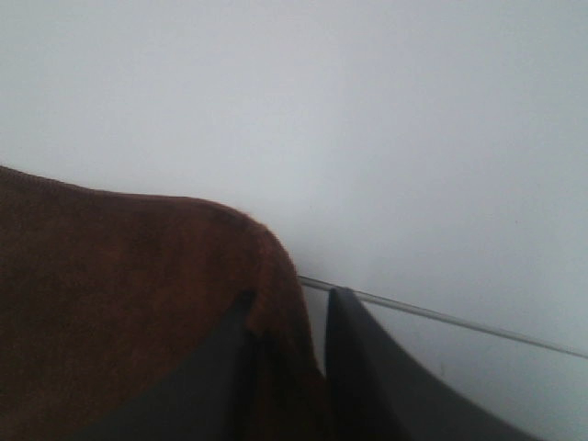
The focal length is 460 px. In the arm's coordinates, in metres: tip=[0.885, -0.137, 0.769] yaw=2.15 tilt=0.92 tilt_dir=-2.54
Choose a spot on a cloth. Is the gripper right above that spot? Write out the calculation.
Cloth: at (119, 303)
Spot straight below the gripper: (294, 375)
Offset right in the picture ≈ -0.074 m
Offset up in the picture ≈ 0.032 m
Picture right, in the arm's axes = (cos(yaw), sin(yaw)) = (cos(2.15), sin(2.15)) = (-0.547, 0.837)
Picture up, in the arm's axes = (-sin(yaw), cos(yaw)) = (-0.837, -0.547)
Move = offset right × picture right + offset up × picture up = -0.074 × (-0.547, 0.837) + 0.032 × (-0.837, -0.547) = (0.014, -0.079) m
New position = tip + move = (0.885, -0.137) + (0.014, -0.079) = (0.899, -0.216) m
Distance to move = √(0.014² + (-0.079)²) = 0.080 m
Lined up (within 0.02 m)? 0.080 ≥ 0.02, so no
